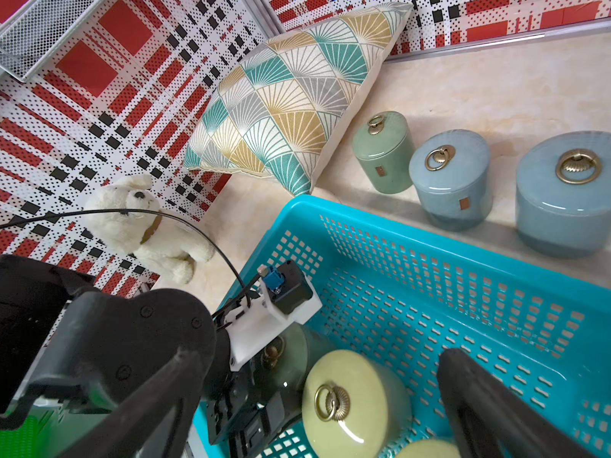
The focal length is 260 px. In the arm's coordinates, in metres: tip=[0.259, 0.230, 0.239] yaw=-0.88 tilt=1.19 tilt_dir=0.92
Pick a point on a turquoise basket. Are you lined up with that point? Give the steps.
Turquoise basket: at (580, 347)
Going straight down, the gripper lands at: (433, 417)
Offset right in the picture ≈ 0.120 m
Offset up in the picture ≈ 0.033 m
Picture right, in the arm's axes = (cos(yaw), sin(yaw)) = (cos(-0.88), sin(-0.88)) = (0.637, -0.771)
Picture up, in the arm's axes = (-sin(yaw), cos(yaw)) = (0.771, 0.637)
Move = offset right × picture right + offset up × picture up = 0.120 × (0.637, -0.771) + 0.033 × (0.771, 0.637) = (0.102, -0.071) m
New position = tip + move = (0.259, 0.230) + (0.102, -0.071) = (0.361, 0.159) m
Length of the move = √(0.102² + (-0.071)²) = 0.124 m
Lined up (within 0.02 m)? 0.124 ≥ 0.02, so no
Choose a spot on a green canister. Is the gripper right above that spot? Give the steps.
Green canister: at (384, 148)
Going straight down, the gripper lands at: (433, 417)
Offset right in the picture ≈ 0.024 m (as if seen from straight overhead; perspective puts the point's pixel left of the landing spot)
Offset up in the picture ≈ 0.267 m
Picture right, in the arm's axes = (cos(yaw), sin(yaw)) = (cos(-0.88), sin(-0.88)) = (0.637, -0.771)
Picture up, in the arm's axes = (-sin(yaw), cos(yaw)) = (0.771, 0.637)
Move = offset right × picture right + offset up × picture up = 0.024 × (0.637, -0.771) + 0.267 × (0.771, 0.637) = (0.221, 0.152) m
New position = tip + move = (0.259, 0.230) + (0.221, 0.152) = (0.480, 0.382) m
Length of the move = √(0.221² + 0.152²) = 0.268 m
Lined up (within 0.02 m)? 0.268 ≥ 0.02, so no
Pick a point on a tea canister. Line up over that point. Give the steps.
Tea canister: at (585, 174)
Going straight down, the gripper lands at: (433, 417)
Offset right in the picture ≈ 0.167 m
Offset up in the picture ≈ 0.137 m
Picture right, in the arm's axes = (cos(yaw), sin(yaw)) = (cos(-0.88), sin(-0.88)) = (0.637, -0.771)
Picture up, in the arm's axes = (-sin(yaw), cos(yaw)) = (0.771, 0.637)
Move = offset right × picture right + offset up × picture up = 0.167 × (0.637, -0.771) + 0.137 × (0.771, 0.637) = (0.212, -0.041) m
New position = tip + move = (0.259, 0.230) + (0.212, -0.041) = (0.471, 0.189) m
Length of the move = √(0.212² + (-0.041)²) = 0.216 m
Lined up to begin with (within 0.02 m)? 0.216 ≥ 0.02, so no
